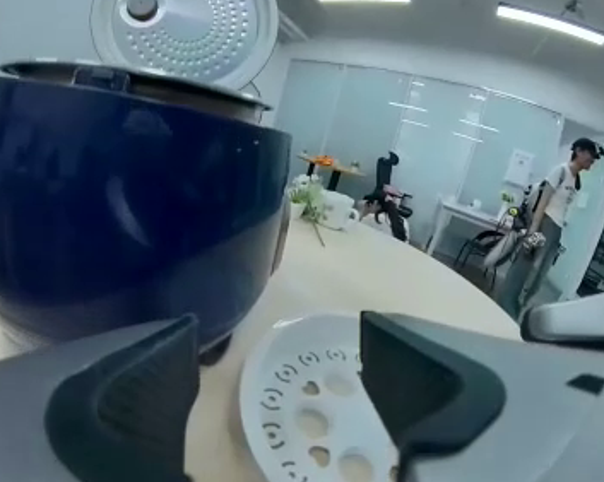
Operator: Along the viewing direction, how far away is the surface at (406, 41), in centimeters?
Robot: Roughly 305.5cm.
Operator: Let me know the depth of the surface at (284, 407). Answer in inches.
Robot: It's roughly 7.9in from the lens.
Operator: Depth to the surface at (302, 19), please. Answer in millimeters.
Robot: Roughly 3469mm.
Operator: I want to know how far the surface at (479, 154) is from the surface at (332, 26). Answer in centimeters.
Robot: roughly 316.3cm
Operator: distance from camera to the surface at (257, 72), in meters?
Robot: That's 0.309m.
